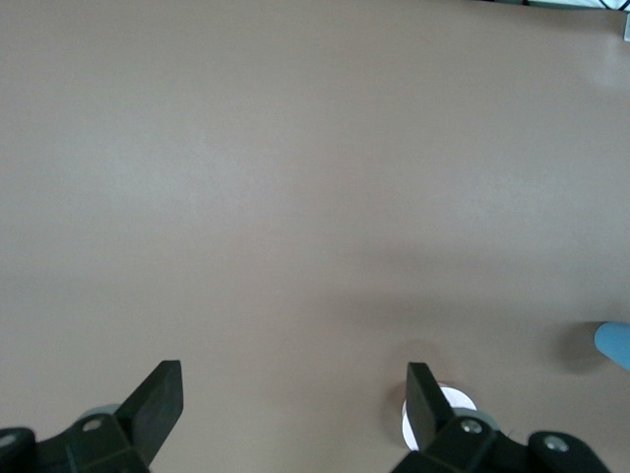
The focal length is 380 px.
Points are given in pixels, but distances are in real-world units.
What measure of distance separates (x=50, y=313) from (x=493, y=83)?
2.546ft

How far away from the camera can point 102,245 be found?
0.58 meters

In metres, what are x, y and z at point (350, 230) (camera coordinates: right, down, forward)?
(0.051, -0.017, 0.596)

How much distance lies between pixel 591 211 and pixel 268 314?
21.33 inches

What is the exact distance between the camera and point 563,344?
0.62 metres

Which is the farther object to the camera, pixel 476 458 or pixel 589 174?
pixel 589 174

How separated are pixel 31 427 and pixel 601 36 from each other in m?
1.08

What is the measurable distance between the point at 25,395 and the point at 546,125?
36.37 inches

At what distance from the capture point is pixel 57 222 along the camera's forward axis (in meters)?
0.58

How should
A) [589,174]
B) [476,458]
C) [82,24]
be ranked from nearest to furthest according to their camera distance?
[476,458], [82,24], [589,174]

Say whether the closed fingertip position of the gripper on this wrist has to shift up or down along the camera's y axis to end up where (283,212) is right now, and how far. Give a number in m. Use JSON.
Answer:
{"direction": "up", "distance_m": 0.106}

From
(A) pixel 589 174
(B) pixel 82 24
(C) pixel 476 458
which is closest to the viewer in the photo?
(C) pixel 476 458

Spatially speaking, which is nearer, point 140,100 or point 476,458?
point 476,458

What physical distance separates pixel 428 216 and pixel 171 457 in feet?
1.85

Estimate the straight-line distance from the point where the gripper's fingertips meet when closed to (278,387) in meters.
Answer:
0.48

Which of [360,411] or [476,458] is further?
[360,411]

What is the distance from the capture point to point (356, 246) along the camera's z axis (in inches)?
23.54

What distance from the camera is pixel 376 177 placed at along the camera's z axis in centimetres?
59.1

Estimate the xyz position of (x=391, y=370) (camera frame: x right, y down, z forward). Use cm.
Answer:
(11.8, 20.8, 61.4)

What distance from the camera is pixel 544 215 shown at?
60.5cm

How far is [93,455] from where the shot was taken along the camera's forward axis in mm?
90

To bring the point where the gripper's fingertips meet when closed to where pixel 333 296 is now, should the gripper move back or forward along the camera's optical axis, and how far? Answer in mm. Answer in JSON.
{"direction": "forward", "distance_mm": 438}

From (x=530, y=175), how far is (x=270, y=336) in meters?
0.48

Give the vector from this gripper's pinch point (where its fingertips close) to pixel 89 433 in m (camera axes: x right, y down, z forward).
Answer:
(-0.051, -0.011, -0.063)

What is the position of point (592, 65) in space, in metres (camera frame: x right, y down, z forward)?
(0.427, -0.273, 0.590)

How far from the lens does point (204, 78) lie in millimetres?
572

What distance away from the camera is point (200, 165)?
0.58 m
